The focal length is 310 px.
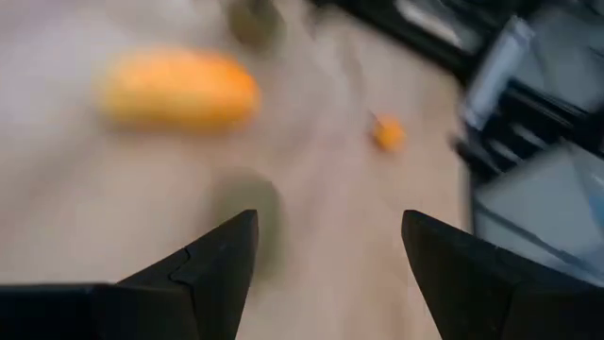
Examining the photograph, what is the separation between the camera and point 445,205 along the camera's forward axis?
31.5 cm

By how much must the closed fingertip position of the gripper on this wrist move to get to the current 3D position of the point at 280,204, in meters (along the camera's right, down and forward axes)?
(-0.029, 0.006, 0.135)

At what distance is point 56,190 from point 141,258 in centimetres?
7.0

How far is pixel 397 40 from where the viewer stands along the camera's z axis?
48.8 centimetres

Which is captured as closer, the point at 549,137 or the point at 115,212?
the point at 115,212

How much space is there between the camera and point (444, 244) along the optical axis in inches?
3.16

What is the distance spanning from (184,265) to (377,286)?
201mm

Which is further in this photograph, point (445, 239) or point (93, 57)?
point (93, 57)

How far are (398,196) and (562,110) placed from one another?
0.419 m

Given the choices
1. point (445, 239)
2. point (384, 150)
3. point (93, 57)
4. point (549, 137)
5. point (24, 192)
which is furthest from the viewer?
point (549, 137)

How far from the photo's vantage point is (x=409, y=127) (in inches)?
14.49

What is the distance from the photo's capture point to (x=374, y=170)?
0.999 feet

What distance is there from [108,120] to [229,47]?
0.152 m

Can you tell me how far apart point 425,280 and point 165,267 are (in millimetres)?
71

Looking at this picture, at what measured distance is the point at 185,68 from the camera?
0.223 m

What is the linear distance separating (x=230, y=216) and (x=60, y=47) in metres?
0.202

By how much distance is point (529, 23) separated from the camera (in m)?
0.434

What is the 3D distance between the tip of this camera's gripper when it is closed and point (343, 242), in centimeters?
14.3

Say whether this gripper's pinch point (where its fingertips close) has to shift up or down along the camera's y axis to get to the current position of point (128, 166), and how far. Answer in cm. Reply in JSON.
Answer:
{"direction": "up", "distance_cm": 2.4}

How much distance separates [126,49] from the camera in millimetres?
274

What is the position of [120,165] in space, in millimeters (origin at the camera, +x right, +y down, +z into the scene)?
(-130, -5, 214)

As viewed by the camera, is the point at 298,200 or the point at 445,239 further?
the point at 298,200

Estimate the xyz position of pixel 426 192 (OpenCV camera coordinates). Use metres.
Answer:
(0.125, 0.019, 0.315)

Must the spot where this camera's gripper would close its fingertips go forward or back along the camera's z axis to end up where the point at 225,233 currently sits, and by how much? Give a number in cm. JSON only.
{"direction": "back", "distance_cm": 2.6}

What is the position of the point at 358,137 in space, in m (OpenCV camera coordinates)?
(0.056, -0.038, 0.323)

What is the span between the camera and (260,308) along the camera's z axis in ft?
0.646

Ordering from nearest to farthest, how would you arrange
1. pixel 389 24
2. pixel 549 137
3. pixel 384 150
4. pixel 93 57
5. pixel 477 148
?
1. pixel 93 57
2. pixel 384 150
3. pixel 477 148
4. pixel 389 24
5. pixel 549 137
